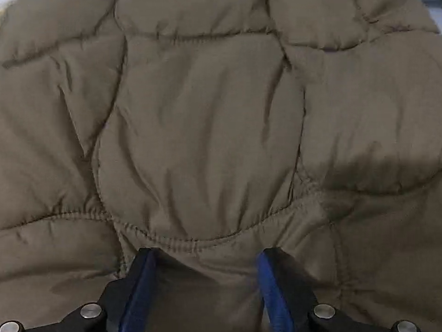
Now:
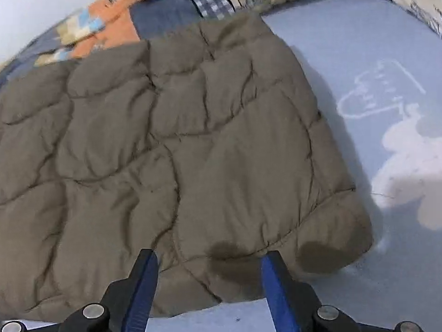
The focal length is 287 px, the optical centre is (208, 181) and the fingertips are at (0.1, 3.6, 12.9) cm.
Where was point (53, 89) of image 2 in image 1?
[91, 7]
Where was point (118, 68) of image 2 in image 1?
[224, 4]
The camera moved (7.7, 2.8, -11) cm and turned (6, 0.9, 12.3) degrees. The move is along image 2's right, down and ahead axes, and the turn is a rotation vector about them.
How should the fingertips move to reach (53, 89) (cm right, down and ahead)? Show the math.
In image 1: (91, 7)
Lens distortion: too large to triangulate
Depth by eye ~ 27.0 cm
Right of the camera ~ -17.1 cm
Down from the camera ~ -10.2 cm
From the fingertips = (right, down, depth) - fingertips = (-17.1, -10.2, 27.0) - (0.1, 3.6, 12.9) = (-17.2, -13.8, 14.1) cm
Between the fingers? no
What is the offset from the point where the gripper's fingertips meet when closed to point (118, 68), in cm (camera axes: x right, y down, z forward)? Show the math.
In image 1: (224, 4)
Lens distortion: too large to triangulate
Depth by eye ~ 26.1 cm
Right of the camera ~ -9.0 cm
Down from the camera ~ -11.4 cm
From the fingertips = (right, down, depth) - fingertips = (-9.0, -11.4, 26.1) - (0.1, 3.6, 12.9) = (-9.1, -15.0, 13.2) cm
Between the fingers? no
